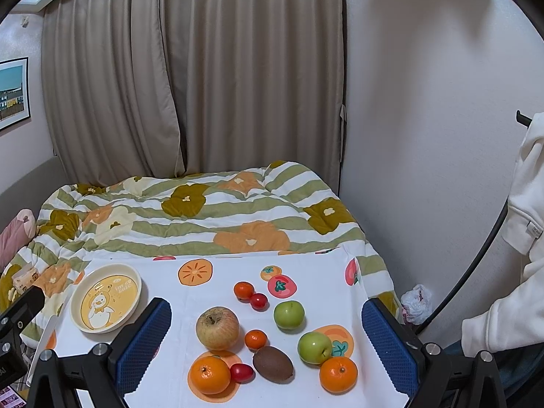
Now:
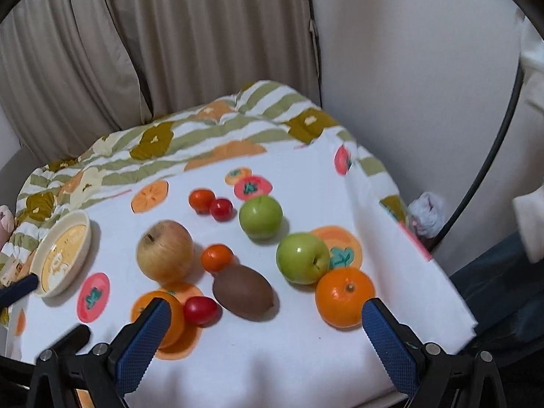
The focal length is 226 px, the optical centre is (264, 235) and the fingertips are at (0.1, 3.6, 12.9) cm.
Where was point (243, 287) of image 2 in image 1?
[274, 363]
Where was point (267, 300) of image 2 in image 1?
[289, 372]
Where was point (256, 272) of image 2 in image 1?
[284, 354]
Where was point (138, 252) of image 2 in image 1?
[198, 326]
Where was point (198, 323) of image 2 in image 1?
[238, 381]
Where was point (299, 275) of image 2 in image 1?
[312, 359]
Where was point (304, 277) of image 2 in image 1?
[314, 360]
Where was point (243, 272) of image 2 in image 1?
[276, 353]
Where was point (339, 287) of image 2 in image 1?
[335, 369]
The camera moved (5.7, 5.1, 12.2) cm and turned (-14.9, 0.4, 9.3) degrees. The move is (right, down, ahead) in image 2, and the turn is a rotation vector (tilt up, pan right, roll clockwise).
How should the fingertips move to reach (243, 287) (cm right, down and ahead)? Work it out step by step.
Same point in image 1: (274, 363)
Lens distortion: too large to triangulate
Depth: about 20.9 cm
Right of the camera: about -2.1 cm
Down from the camera: about 4.9 cm
Offset = (right, down, depth) - fingertips = (-2.1, 4.9, 20.9) - (0.1, 3.6, 12.9) = (-2.2, 1.3, 8.0) cm
Between the fingers? no
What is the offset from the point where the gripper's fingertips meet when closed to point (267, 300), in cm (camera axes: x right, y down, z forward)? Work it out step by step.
Same point in image 1: (289, 372)
Lens distortion: too large to triangulate
Depth: about 20.8 cm
Right of the camera = (x - centre x) * depth / focal length = (267 - 264) * 20.8 / 226 = 0.3 cm
Down from the camera = (y - centre y) * depth / focal length = (300 - 235) * 20.8 / 226 = 6.0 cm
Offset = (right, down, depth) - fingertips = (0.3, 6.0, 20.8) - (0.1, 3.6, 12.9) = (0.2, 2.4, 7.9) cm
Between the fingers? no
